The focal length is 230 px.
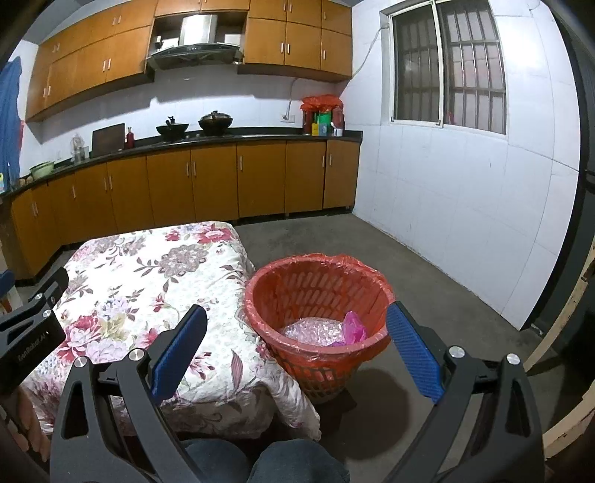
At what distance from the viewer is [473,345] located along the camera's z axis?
0.77 m

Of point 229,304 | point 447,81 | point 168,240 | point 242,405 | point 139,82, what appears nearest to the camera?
point 242,405

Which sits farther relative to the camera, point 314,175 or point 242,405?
point 314,175

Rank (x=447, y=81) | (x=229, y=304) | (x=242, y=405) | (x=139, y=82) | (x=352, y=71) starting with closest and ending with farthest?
(x=242, y=405), (x=229, y=304), (x=447, y=81), (x=139, y=82), (x=352, y=71)

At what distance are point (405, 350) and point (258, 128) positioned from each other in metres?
2.45

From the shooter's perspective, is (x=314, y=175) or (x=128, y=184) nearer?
(x=128, y=184)

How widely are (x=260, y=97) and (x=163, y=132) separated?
105.0 cm

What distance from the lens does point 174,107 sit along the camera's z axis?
5.743 ft

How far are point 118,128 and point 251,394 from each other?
8.347 ft

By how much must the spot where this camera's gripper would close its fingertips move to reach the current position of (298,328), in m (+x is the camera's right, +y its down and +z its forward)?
(0.002, 0.159, 0.362)

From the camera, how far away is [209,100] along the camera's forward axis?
185.3cm

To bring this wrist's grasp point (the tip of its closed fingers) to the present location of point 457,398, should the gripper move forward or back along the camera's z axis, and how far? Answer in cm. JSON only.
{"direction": "back", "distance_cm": 8.5}

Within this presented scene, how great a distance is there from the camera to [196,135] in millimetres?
1723

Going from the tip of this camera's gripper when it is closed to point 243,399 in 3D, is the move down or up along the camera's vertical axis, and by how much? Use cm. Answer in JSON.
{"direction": "down", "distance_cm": 17.0}

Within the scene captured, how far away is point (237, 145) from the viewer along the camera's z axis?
5.494 ft

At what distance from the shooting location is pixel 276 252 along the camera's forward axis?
5.270ft

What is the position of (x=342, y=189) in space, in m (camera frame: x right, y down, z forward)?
(0.448, -0.514, 2.190)

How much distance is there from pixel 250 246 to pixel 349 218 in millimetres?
1058

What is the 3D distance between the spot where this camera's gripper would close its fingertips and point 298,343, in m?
0.20

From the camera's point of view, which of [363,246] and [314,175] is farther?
[314,175]

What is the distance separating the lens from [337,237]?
1.84m

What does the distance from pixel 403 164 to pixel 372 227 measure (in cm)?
67.6

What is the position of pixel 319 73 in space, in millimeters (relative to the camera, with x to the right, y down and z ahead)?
(233, -1710, 1875)

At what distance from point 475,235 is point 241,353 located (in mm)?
1434

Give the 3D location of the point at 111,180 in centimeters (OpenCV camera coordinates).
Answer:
(-150.7, -50.0, 136.0)

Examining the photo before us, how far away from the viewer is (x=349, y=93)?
6.652 feet

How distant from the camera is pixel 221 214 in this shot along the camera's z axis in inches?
73.54
